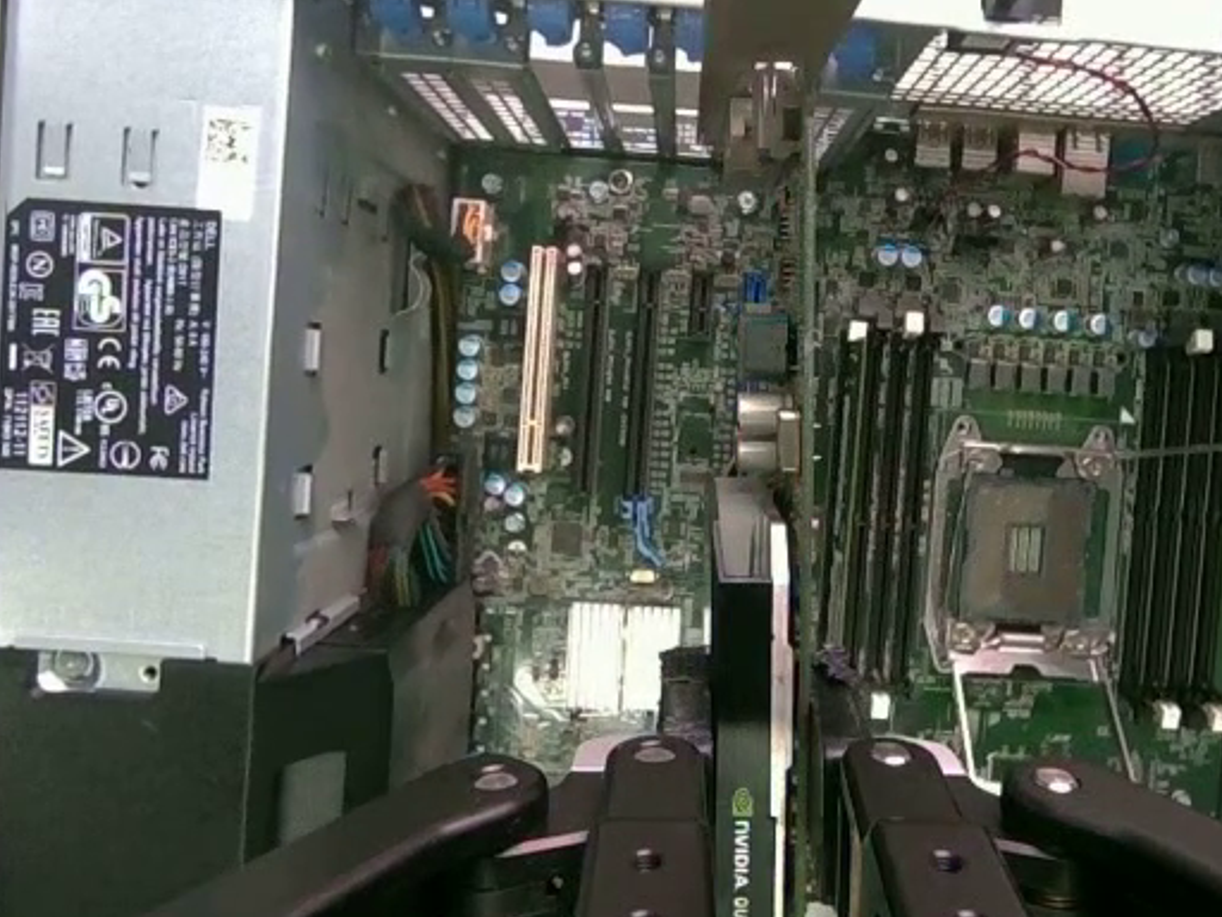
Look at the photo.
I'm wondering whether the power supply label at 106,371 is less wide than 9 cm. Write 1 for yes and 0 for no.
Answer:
1
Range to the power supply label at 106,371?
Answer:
Along the camera's viewing axis, the power supply label at 106,371 is 22.3 cm out.
